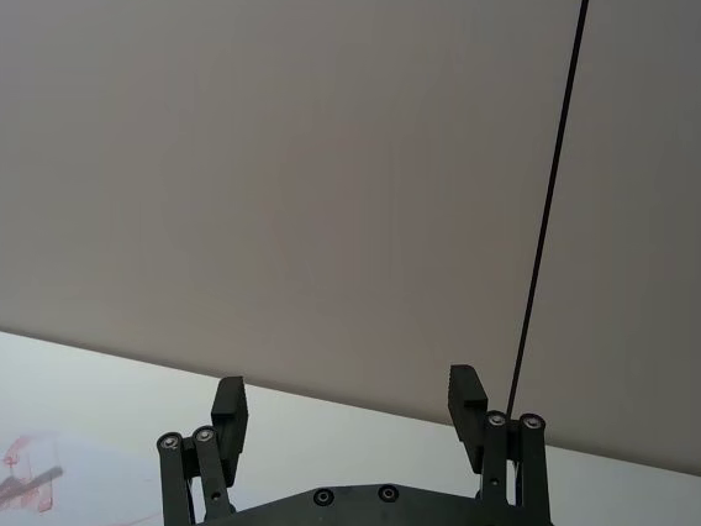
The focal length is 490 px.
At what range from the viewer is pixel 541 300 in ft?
1.268

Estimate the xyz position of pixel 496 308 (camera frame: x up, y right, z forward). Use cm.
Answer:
(-3.7, 11.9, 40.0)

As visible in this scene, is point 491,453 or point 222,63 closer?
point 491,453

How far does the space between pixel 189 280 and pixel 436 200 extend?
0.858ft

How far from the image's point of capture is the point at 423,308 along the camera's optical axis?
16.52 inches

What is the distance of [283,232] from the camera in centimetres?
43.7

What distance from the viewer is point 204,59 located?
403mm

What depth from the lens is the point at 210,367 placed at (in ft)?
1.707

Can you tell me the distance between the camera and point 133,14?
1.336 ft

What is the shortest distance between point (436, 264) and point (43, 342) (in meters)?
0.468

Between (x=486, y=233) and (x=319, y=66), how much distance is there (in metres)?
0.185

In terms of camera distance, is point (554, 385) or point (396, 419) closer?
point (554, 385)

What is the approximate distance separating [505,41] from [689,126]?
0.428 ft

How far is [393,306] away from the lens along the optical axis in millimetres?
428

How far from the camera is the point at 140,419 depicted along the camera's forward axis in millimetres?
451

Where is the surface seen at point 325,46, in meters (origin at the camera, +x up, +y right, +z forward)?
(0.166, -0.019, 0.370)

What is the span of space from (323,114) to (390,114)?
54mm

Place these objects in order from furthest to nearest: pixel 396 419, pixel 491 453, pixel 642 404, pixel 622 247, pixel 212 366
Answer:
pixel 212 366
pixel 396 419
pixel 642 404
pixel 622 247
pixel 491 453

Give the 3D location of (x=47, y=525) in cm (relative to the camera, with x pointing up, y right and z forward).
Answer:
(-19.6, -22.6, 35.3)

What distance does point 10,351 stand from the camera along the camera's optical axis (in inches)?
21.19

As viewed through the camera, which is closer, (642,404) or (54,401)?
(642,404)

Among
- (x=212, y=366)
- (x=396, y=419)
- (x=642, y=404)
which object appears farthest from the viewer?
(x=212, y=366)

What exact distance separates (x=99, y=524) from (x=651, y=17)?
0.514m
